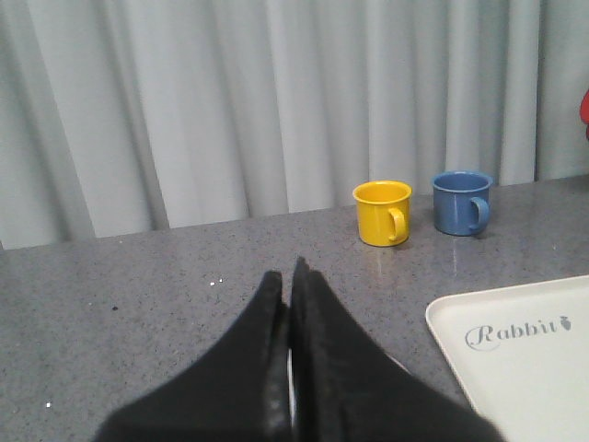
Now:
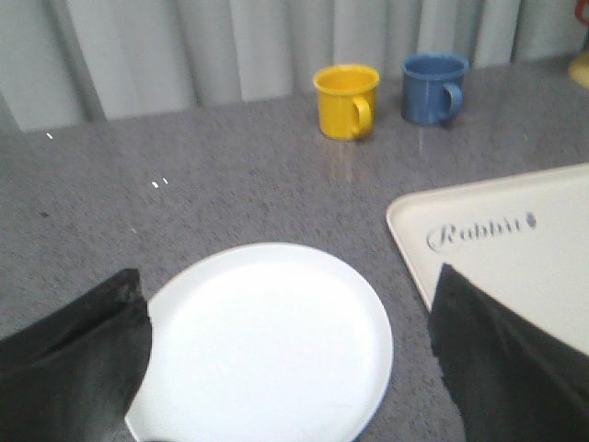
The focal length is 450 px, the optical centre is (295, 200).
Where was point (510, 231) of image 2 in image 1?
[545, 333]
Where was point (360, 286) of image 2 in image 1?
hidden
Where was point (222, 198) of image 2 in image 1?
hidden
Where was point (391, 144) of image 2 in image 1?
[427, 251]
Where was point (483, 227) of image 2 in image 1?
[519, 329]
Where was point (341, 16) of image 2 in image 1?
[377, 142]
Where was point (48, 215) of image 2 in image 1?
[117, 309]
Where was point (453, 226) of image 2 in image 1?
[490, 327]
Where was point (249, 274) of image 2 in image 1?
hidden
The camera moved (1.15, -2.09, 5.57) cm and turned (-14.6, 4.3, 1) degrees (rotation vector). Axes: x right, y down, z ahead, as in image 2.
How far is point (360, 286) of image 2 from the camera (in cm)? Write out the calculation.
In image 1: hidden, so can't triangulate
Estimated depth ≈ 34.9 cm
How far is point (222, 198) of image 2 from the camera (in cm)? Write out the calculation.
In image 1: hidden, so can't triangulate
Estimated depth ≈ 47.6 cm
